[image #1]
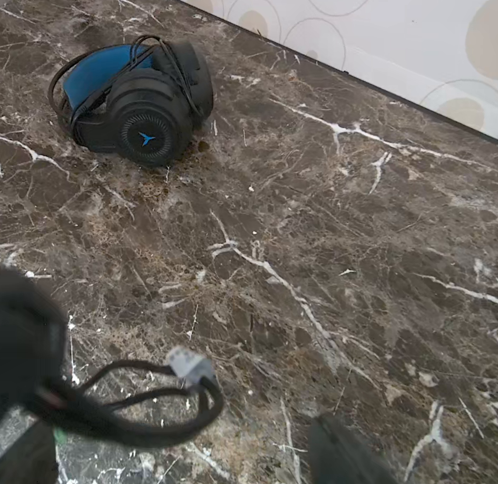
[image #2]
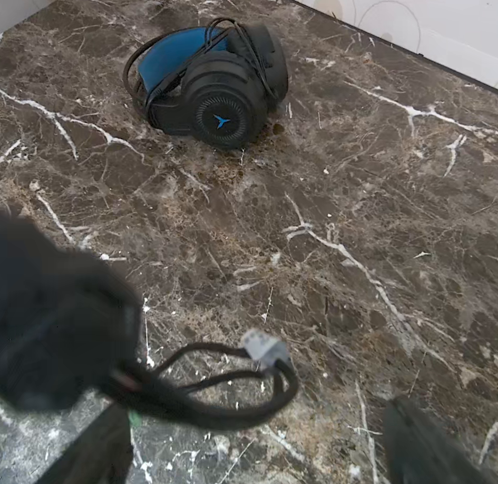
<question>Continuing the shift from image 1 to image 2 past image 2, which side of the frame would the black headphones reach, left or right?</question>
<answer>right</answer>
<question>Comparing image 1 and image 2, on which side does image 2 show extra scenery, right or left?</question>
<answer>left</answer>
